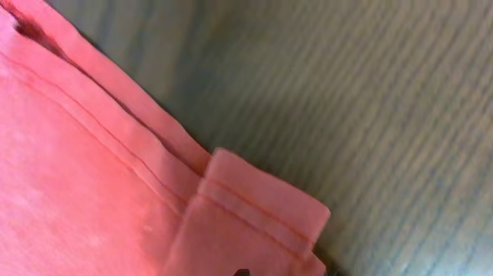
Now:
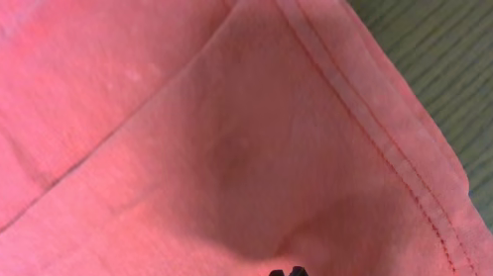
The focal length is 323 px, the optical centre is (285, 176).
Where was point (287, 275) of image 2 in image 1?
on the gripper
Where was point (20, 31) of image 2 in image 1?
out of view
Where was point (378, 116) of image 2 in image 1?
[223, 185]
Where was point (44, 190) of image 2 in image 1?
out of view
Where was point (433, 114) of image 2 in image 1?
[267, 171]
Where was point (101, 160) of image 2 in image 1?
out of view
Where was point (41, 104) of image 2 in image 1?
out of view
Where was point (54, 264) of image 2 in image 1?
out of view
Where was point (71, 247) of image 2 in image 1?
out of view
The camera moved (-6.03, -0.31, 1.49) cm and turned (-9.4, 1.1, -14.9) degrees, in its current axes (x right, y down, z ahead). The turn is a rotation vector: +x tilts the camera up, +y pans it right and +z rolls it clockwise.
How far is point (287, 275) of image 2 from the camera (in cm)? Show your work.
In image 1: it moves with the camera, so can't triangulate
Depth by eye ~ 12.9 cm
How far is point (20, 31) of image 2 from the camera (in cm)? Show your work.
In image 1: out of view, so can't triangulate
Depth by eye ~ 13.6 cm
